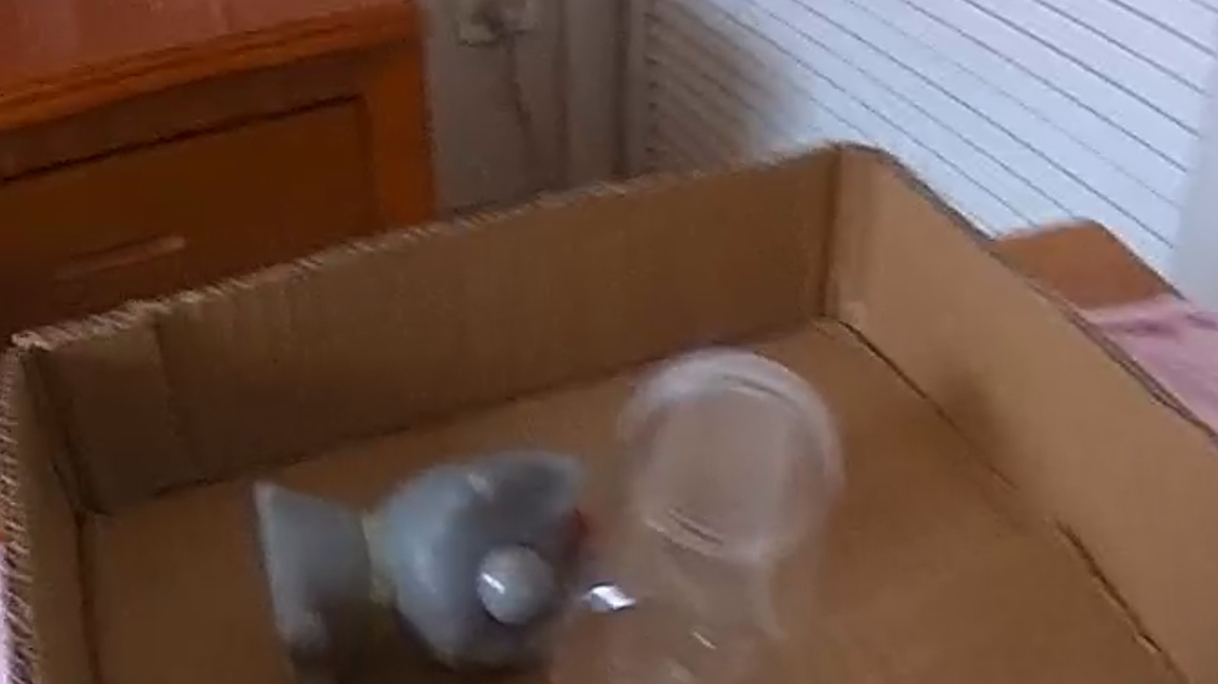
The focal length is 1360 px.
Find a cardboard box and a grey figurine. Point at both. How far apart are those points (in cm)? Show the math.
Cardboard box: at (1066, 623), depth ≈ 31.3 cm
Grey figurine: at (471, 548), depth ≈ 28.6 cm
Gap in the image plane ≈ 14.6 cm
Depth gap = 31.3 − 28.6 = 2.7 cm
Straight-line distance = √(gap in the image plane² + depth gap²) = √(14.6² + 2.7²) = 14.8 cm
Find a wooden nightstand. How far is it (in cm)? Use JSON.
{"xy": [118, 131], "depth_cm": 81.6}
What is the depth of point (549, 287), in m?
0.378
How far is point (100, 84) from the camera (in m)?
0.793
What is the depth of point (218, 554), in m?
0.354
